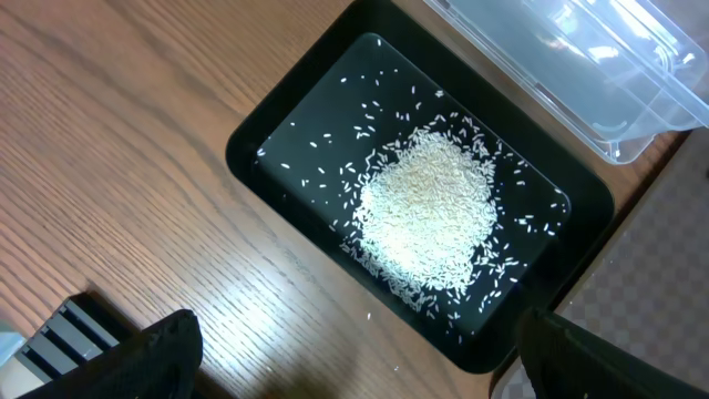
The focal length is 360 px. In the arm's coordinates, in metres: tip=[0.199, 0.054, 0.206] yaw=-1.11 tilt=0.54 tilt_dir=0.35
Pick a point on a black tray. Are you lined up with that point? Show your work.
Black tray: at (374, 45)
Going straight down, the gripper lands at: (339, 259)
Error right in the picture ≈ 0.031 m
Error up in the picture ≈ 0.190 m
Picture right, in the arm's axes = (cos(yaw), sin(yaw)) = (cos(-1.11), sin(-1.11)) = (0.445, -0.896)
Picture up, in the arm's axes = (-sin(yaw), cos(yaw)) = (0.896, 0.445)
Move = error right × picture right + error up × picture up = 0.031 × (0.445, -0.896) + 0.190 × (0.896, 0.445) = (0.184, 0.057) m
Target = tip + move = (0.199, 0.054) + (0.184, 0.057) = (0.383, 0.111) m
Length of the move = √(0.184² + 0.057²) = 0.193 m
Lined up (within 0.02 m)? 0.193 ≥ 0.02, so no
